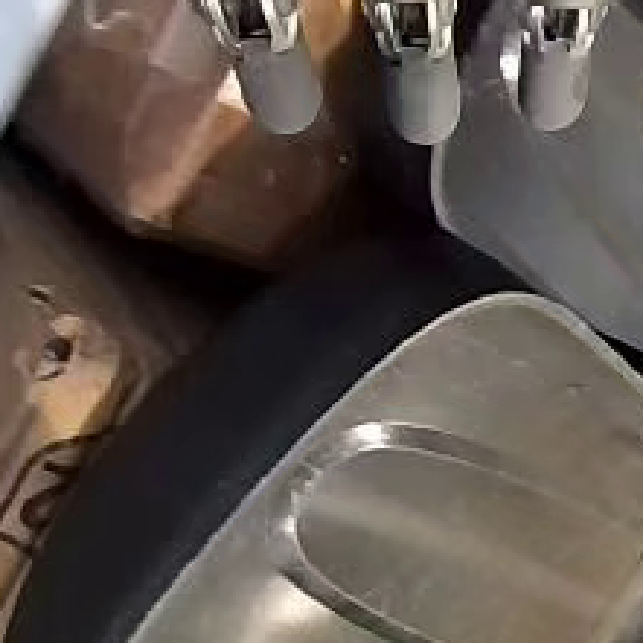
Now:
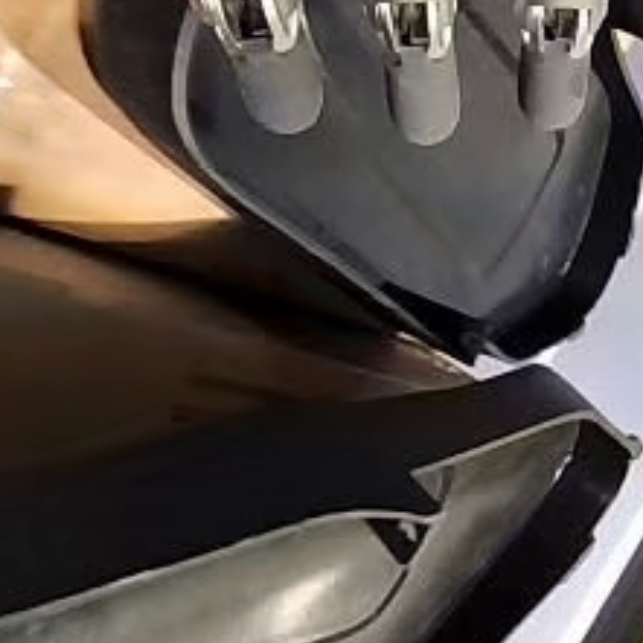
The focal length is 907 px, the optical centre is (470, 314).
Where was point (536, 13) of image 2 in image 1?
on the gripper
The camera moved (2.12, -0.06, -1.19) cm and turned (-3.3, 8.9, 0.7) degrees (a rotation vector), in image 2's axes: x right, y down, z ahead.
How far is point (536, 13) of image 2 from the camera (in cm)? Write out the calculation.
In image 1: it moves with the camera, so can't triangulate
Estimated depth ~ 16.1 cm
